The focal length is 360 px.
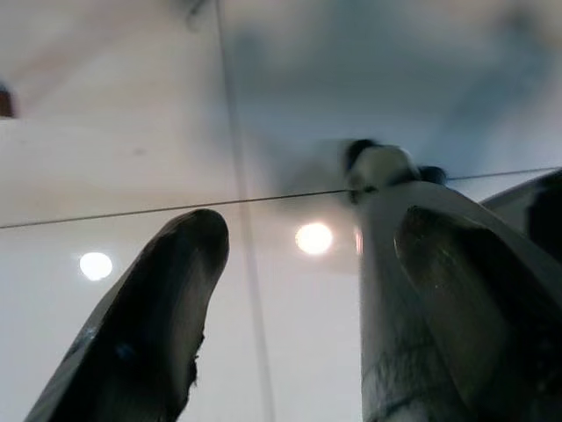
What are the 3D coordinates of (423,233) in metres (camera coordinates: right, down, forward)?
(0.035, 0.006, 0.090)

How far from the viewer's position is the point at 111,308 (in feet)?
0.205

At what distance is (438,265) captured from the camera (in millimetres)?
83

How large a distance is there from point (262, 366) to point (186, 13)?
0.580 m

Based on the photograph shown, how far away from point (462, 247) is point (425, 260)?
0.67 inches

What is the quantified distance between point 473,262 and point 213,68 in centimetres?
55.7

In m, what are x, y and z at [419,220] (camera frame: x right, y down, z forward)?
(0.035, 0.002, 0.095)

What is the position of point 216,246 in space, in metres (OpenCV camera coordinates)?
(-0.018, 0.009, 0.094)

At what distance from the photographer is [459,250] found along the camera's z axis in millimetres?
74

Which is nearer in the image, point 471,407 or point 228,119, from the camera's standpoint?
point 471,407

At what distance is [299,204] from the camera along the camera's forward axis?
580 millimetres

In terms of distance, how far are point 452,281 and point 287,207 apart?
50.6cm

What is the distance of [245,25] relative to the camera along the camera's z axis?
1.795 ft

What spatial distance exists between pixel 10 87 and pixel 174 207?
346 mm

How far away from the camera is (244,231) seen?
23.11 inches

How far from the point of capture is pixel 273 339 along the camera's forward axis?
0.600 m

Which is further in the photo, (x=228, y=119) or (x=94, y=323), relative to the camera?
(x=228, y=119)

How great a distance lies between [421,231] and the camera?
92 millimetres

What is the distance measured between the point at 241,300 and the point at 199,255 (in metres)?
0.535

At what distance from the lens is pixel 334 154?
22.29 inches
